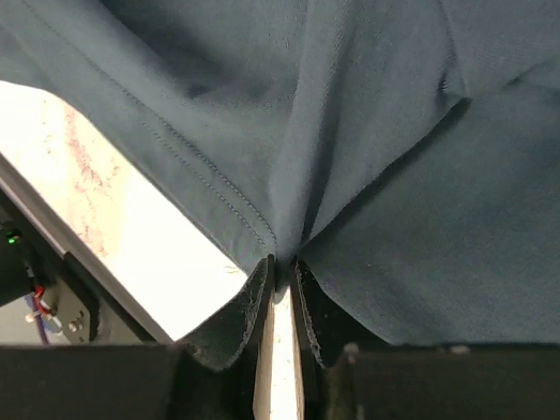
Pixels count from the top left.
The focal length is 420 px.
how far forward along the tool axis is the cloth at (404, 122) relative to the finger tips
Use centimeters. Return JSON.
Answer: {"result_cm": 1.0}
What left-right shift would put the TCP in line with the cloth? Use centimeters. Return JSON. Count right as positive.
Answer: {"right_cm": 3.4}
